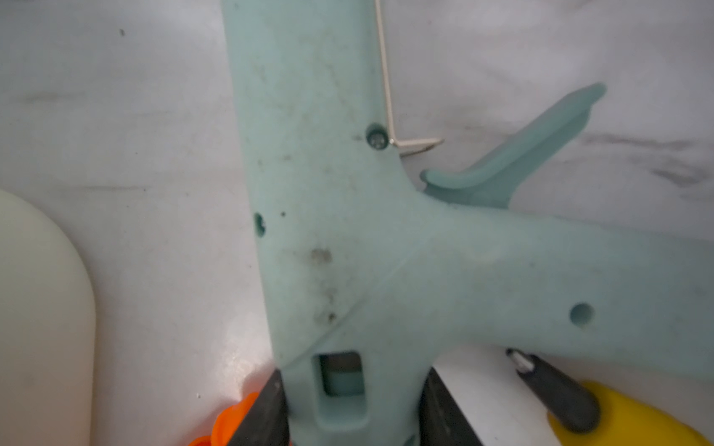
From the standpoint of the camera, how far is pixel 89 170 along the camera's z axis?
111 mm

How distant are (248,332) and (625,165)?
144 millimetres

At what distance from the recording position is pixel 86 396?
12.2 cm

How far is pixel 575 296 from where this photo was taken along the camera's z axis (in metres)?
0.068

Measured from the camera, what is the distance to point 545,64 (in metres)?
0.091

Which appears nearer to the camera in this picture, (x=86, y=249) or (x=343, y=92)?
(x=343, y=92)

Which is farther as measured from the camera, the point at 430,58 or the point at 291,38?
the point at 430,58

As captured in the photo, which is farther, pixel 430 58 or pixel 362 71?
pixel 430 58

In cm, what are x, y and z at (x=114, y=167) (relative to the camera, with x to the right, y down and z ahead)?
(-9.4, -2.0, 10.9)

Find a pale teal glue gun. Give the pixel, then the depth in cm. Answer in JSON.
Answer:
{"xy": [321, 188], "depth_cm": 6.6}

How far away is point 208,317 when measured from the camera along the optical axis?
11.3cm

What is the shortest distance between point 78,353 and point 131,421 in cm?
3.5

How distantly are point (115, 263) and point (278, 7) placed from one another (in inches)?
4.42

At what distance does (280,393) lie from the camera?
3.10 inches

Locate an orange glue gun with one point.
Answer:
[224,432]

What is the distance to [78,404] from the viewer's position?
4.77 inches

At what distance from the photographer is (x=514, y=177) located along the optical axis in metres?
0.082

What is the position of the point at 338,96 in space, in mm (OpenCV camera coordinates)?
(-4, -27, 65)

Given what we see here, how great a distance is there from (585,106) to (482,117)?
3.0 centimetres
